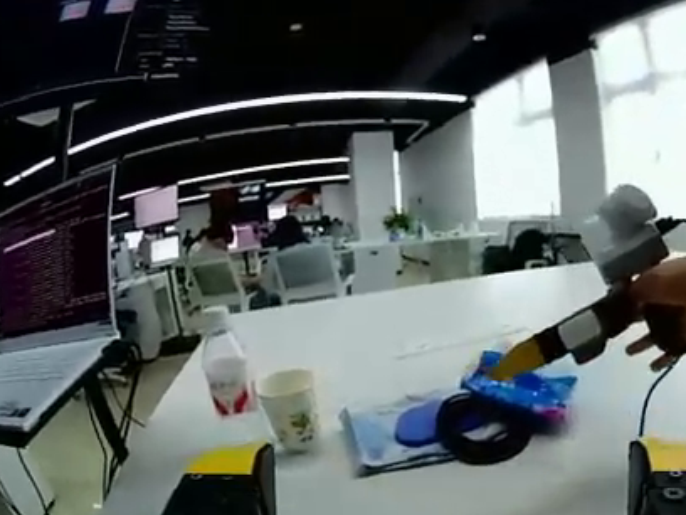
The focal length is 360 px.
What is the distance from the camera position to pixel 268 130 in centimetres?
545.3

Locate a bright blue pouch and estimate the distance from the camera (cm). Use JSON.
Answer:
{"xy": [527, 389], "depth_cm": 36.0}

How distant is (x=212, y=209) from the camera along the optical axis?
3.424 m

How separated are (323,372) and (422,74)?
4320 millimetres

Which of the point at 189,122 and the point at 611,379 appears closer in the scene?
the point at 611,379

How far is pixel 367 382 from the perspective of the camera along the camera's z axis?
53.5 cm

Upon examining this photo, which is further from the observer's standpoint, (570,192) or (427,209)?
(427,209)

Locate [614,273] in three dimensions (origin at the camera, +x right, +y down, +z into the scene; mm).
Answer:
(215, 8, 225)

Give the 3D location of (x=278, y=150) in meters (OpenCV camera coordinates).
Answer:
(-1.219, -1.878, 6.093)

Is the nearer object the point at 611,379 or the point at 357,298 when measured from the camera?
the point at 611,379

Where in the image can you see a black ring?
(480,428)

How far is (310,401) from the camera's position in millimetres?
374

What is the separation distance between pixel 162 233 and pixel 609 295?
3836 millimetres

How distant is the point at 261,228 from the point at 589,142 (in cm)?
322.7

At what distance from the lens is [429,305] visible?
949 millimetres

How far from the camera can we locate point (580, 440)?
0.920 feet

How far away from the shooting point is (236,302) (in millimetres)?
2645

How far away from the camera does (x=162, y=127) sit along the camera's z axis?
4.601m

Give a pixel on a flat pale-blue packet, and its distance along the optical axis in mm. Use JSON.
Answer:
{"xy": [380, 440], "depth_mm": 363}

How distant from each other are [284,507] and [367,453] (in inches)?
4.27
